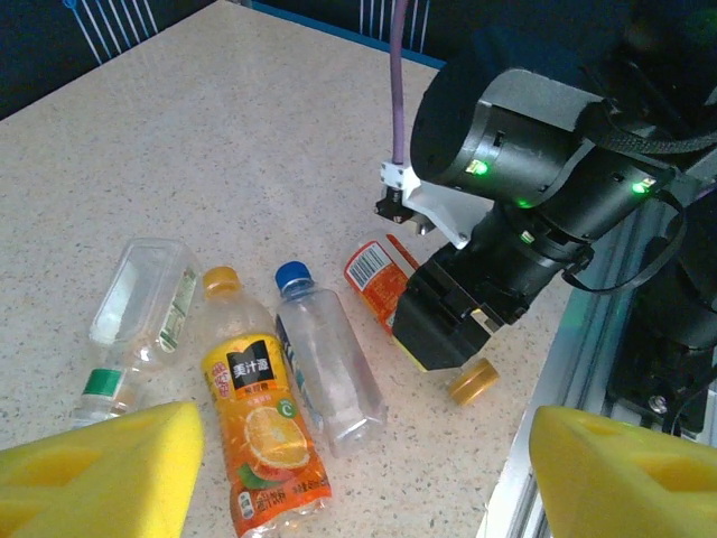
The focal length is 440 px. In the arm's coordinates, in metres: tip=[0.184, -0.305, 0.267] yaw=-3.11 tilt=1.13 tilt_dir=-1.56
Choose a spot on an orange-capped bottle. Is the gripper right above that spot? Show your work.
Orange-capped bottle: pixel (275, 467)
Going straight down, the gripper lands: below the image
Offset right in the image: about -0.047 m
Offset up in the image: about 0.034 m
Image right, in the arm's axes = (cos(yaw), sin(yaw)) = (cos(-3.11), sin(-3.11)) = (-1.000, -0.032)
Image up, in the arm's axes = (-sin(yaw), cos(yaw)) = (0.032, -1.000)
Move = offset right * image right + offset up * image up = -0.047 * (-1.000, -0.032) + 0.034 * (0.032, -1.000) = (0.048, -0.032) m
Target = tip + move = (0.184, -0.305) + (0.048, -0.032) = (0.232, -0.337) m
Distance to move = sqrt(0.048^2 + (-0.032)^2) = 0.058 m
Lined up (within 0.02 m)? 0.058 >= 0.02, so no
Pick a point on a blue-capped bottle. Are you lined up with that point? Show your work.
Blue-capped bottle: pixel (337, 386)
Going straight down, the gripper lands: below the image
Offset right in the image: about -0.011 m
Offset up in the image: about 0.093 m
Image right, in the arm's axes = (cos(yaw), sin(yaw)) = (cos(-3.11), sin(-3.11)) = (-1.000, -0.032)
Image up, in the arm's axes = (-sin(yaw), cos(yaw)) = (0.032, -1.000)
Move = offset right * image right + offset up * image up = -0.011 * (-1.000, -0.032) + 0.093 * (0.032, -1.000) = (0.014, -0.093) m
Target = tip + move = (0.184, -0.305) + (0.014, -0.093) = (0.198, -0.398) m
Distance to move = sqrt(0.014^2 + (-0.093)^2) = 0.094 m
Lined up (within 0.02 m)? 0.094 >= 0.02, so no
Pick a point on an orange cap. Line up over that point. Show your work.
Orange cap: pixel (220, 279)
Going straight down, the gripper lands: below the image
Offset right in the image: about -0.113 m
Offset up in the image: about 0.184 m
Image right, in the arm's axes = (cos(yaw), sin(yaw)) = (cos(-3.11), sin(-3.11)) = (-1.000, -0.032)
Image up, in the arm's axes = (-sin(yaw), cos(yaw)) = (0.032, -1.000)
Move = offset right * image right + offset up * image up = -0.113 * (-1.000, -0.032) + 0.184 * (0.032, -1.000) = (0.119, -0.180) m
Target = tip + move = (0.184, -0.305) + (0.119, -0.180) = (0.303, -0.485) m
Distance to move = sqrt(0.119^2 + (-0.180)^2) = 0.216 m
Lined up to begin with (within 0.02 m)? 0.216 >= 0.02, so no
